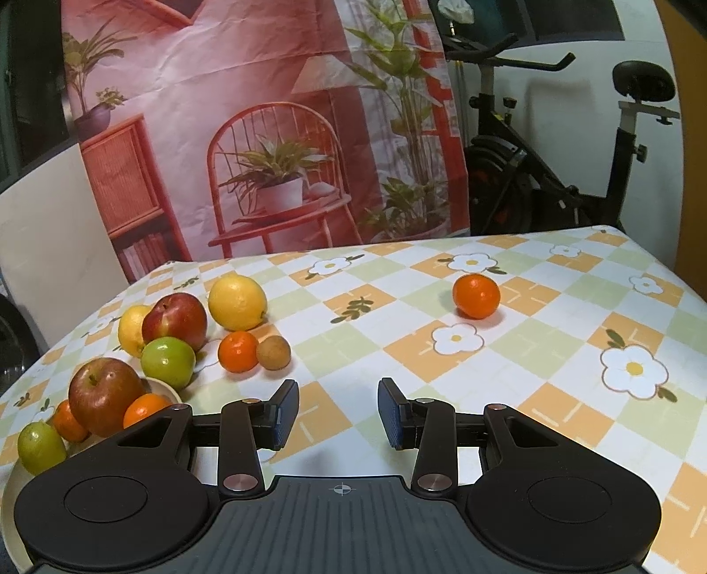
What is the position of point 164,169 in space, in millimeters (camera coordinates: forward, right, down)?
(758, -479, -383)

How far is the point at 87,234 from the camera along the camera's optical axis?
944 mm

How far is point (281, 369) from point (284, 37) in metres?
0.979

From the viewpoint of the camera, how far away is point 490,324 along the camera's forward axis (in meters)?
0.242

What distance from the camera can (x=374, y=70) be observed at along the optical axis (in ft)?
2.844

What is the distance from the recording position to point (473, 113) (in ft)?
3.596

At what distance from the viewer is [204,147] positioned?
78.3 cm

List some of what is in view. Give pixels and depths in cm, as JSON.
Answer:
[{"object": "large red-brown apple", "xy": [106, 395], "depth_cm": 18.5}, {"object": "plate", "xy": [161, 385], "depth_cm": 21.9}, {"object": "green apple", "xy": [168, 362], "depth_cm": 23.9}, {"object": "larger", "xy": [237, 301], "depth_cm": 30.1}, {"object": "red apple", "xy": [175, 320], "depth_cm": 27.3}, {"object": "mandarin", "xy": [239, 351], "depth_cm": 25.6}]

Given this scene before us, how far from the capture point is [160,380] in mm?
235

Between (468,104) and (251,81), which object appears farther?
(468,104)

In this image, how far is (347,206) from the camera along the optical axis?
1029mm

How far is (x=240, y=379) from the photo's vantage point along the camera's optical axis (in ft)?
0.846

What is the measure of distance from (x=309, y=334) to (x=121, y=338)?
0.208m

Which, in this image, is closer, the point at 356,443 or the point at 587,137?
the point at 356,443

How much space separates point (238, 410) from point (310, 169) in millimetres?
957

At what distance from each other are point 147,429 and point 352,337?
0.212 metres

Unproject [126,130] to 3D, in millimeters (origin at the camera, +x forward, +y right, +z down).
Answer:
(663, -578, -486)

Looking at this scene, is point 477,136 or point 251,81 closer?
point 251,81
